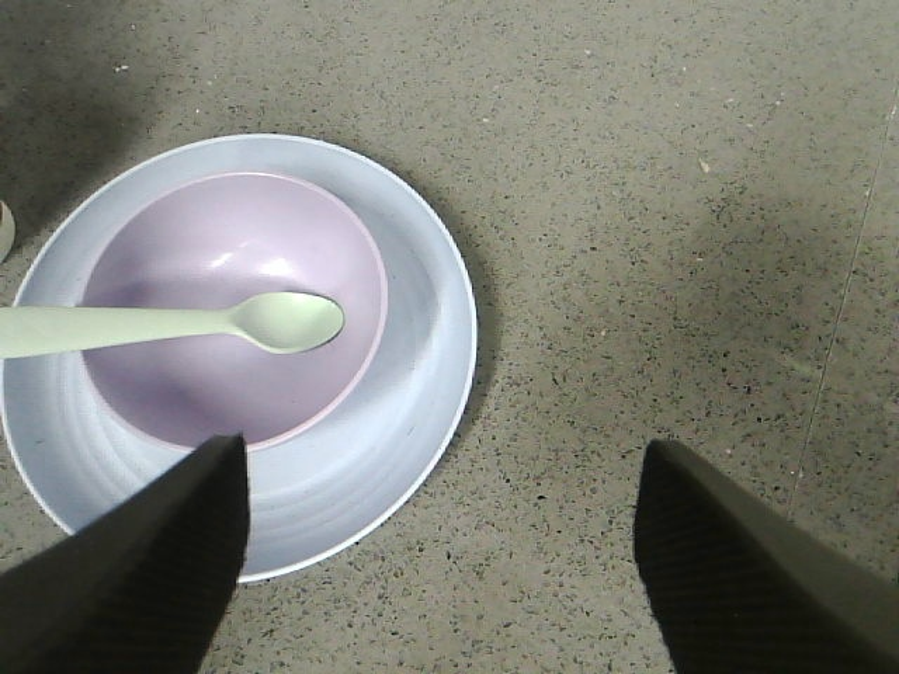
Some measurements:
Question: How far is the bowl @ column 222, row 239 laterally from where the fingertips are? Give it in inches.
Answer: left 4.3

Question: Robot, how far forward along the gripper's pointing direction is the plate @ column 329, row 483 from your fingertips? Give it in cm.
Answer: 17.0

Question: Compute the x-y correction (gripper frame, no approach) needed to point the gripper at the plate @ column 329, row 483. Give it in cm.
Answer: left 5.4, down 11.7

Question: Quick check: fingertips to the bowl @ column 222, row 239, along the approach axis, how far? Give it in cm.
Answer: 23.6

